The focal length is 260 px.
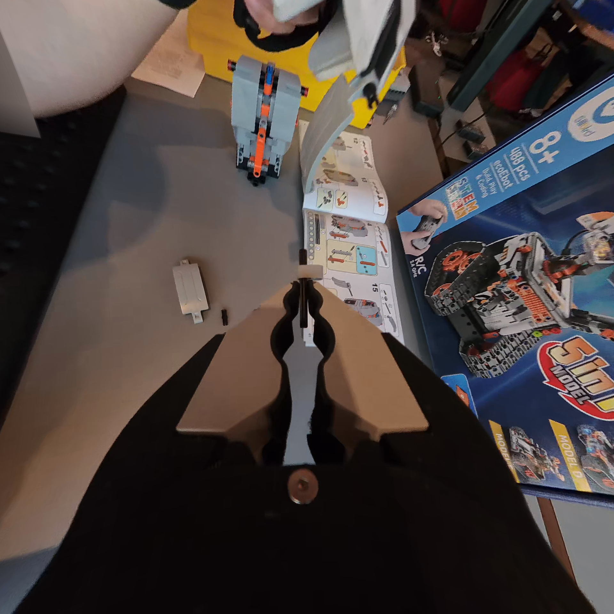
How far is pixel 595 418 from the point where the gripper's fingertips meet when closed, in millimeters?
235

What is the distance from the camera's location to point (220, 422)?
0.066 metres

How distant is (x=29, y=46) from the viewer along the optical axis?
0.205 m

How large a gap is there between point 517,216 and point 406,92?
464mm

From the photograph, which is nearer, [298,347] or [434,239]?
[298,347]

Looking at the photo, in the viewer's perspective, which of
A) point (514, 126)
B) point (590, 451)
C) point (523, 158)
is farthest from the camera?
point (514, 126)

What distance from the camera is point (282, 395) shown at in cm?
7.3

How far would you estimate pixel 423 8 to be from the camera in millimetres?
2706

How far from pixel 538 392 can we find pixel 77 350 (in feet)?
1.279

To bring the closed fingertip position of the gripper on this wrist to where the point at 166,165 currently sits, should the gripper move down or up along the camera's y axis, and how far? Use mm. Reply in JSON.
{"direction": "up", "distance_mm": 158}

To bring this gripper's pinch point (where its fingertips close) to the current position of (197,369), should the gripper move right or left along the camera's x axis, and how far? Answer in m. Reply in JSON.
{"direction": "left", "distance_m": 0.033}

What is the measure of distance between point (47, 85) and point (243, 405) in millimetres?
344

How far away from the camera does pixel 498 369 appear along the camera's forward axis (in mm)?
237

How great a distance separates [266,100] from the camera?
252 millimetres

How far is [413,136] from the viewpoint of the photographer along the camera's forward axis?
0.486 m

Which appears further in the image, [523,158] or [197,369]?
[523,158]

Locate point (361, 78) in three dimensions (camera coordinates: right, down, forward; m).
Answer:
(0.023, -0.097, 0.109)

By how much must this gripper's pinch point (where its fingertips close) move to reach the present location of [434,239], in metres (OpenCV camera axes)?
(0.154, -0.068, 0.155)

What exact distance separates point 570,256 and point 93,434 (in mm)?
413

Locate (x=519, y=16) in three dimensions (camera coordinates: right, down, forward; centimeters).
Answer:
(35.8, -48.8, 43.3)

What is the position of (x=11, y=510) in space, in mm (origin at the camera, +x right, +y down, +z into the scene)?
(-202, 139, 176)

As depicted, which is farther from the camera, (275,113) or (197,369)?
(275,113)

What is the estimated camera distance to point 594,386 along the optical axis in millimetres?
191

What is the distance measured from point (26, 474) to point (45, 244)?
184 millimetres

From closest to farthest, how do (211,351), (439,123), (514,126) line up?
(211,351)
(439,123)
(514,126)

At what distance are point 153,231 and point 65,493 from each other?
235mm

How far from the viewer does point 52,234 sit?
0.234 meters
